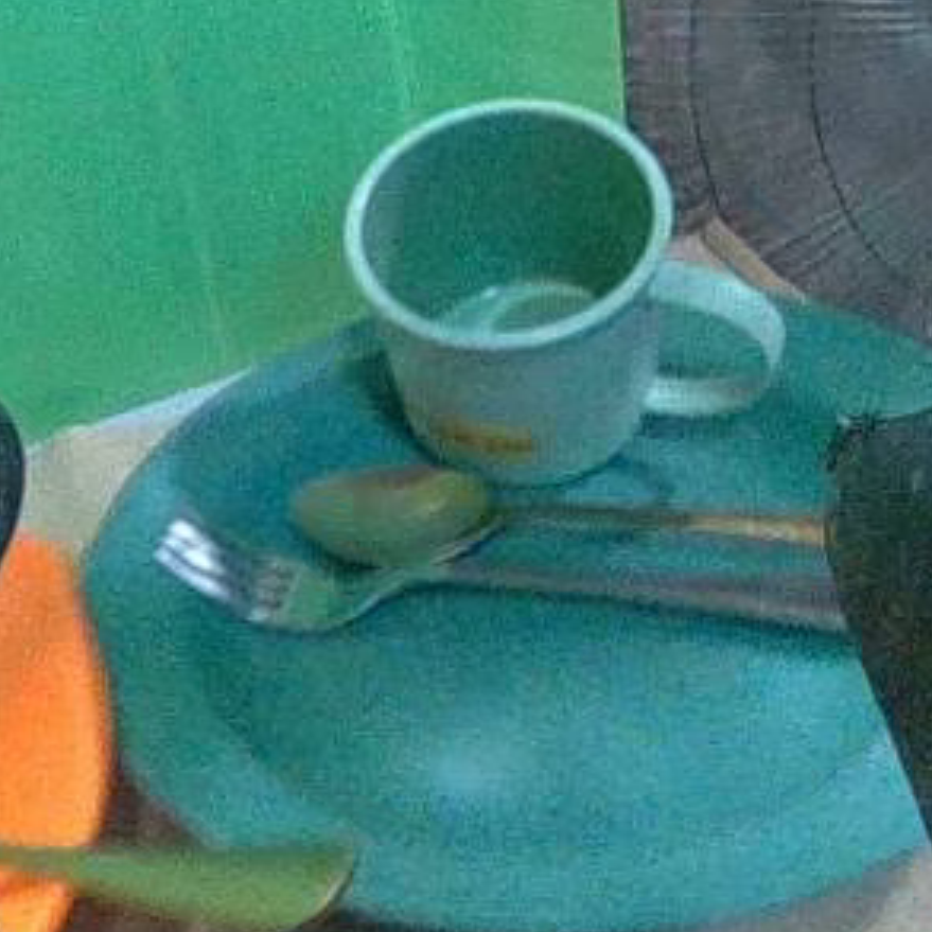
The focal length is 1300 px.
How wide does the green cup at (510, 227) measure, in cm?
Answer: 7
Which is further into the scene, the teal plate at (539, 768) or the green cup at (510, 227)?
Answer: green cup
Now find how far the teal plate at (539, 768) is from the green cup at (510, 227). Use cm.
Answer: 15
